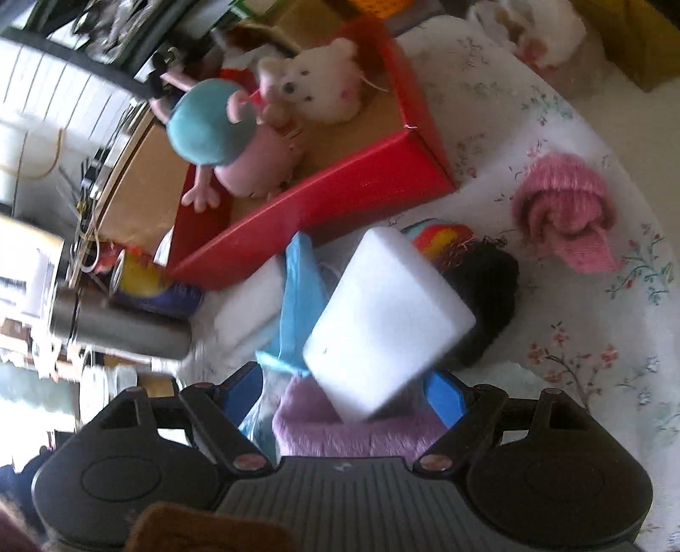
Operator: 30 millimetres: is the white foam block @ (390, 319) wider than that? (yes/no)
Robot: Yes
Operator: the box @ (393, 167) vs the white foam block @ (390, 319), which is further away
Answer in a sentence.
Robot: In terms of distance to the camera, between the box @ (393, 167) and the white foam block @ (390, 319) the larger belongs to the box.
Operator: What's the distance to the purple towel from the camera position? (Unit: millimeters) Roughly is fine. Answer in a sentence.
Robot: Measured from the camera, the purple towel is 168 millimetres away.
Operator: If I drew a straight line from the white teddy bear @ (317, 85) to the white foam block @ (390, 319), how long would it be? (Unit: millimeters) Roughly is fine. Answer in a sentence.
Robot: distance from the white teddy bear @ (317, 85) to the white foam block @ (390, 319) is roughly 222 millimetres
